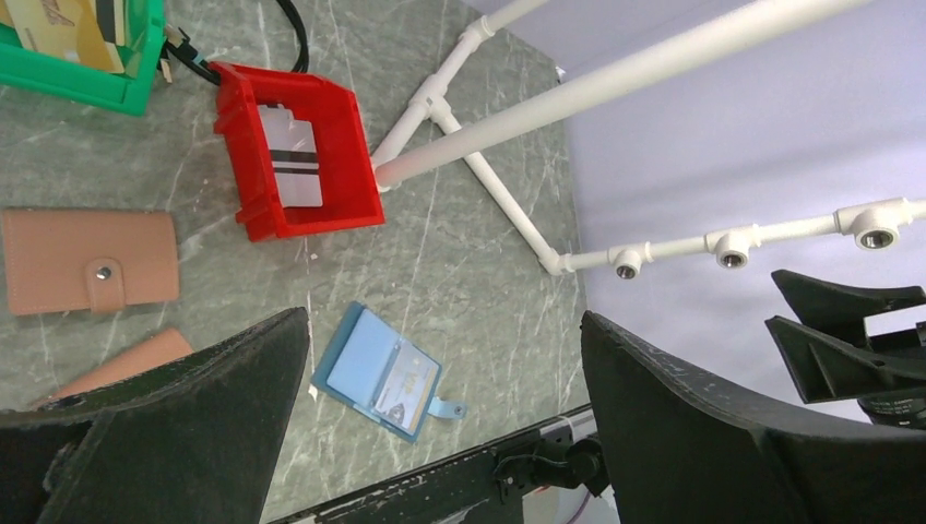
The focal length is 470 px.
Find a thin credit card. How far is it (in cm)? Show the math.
Location: (400, 406)
Opposite edges: (393, 424), (421, 352)
Span in pixels = √((421 − 393)² + (424 − 352)²) = 77 px
True span ≈ 9.2 cm
Depth = focal length × true span / span in pixels = 470 × 9.2 / 77 = 56.2 cm
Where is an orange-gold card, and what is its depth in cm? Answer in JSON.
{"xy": [56, 26], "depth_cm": 36.7}
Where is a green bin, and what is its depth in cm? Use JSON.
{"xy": [36, 71], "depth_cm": 33.2}
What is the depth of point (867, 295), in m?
0.45
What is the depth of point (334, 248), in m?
0.53
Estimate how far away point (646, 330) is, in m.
0.91
